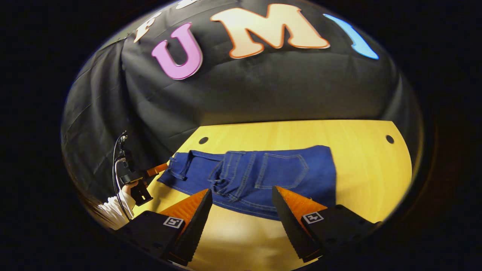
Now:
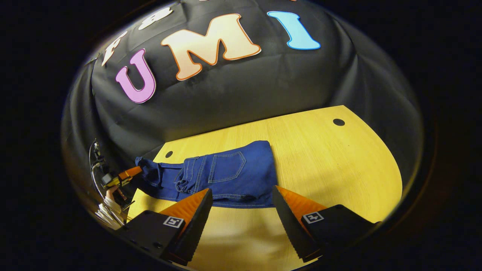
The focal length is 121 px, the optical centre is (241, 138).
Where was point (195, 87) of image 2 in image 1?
[251, 69]
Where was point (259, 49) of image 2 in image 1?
[327, 44]
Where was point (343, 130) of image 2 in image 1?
[392, 149]
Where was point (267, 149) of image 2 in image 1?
[330, 157]
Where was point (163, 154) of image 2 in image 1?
[196, 140]
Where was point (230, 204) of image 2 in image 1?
[276, 218]
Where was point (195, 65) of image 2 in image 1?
[255, 44]
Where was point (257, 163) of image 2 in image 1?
[322, 174]
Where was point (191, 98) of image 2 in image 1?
[244, 80]
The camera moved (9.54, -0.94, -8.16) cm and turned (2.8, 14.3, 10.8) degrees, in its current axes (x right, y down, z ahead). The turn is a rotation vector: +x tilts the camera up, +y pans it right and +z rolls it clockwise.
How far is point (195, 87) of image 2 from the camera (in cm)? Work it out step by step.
In image 1: (251, 69)
Lens distortion: too large to triangulate
Depth ~ 46.8 cm
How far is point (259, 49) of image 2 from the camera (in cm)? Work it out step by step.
In image 1: (327, 44)
Lens distortion: too large to triangulate
Depth ~ 34.5 cm
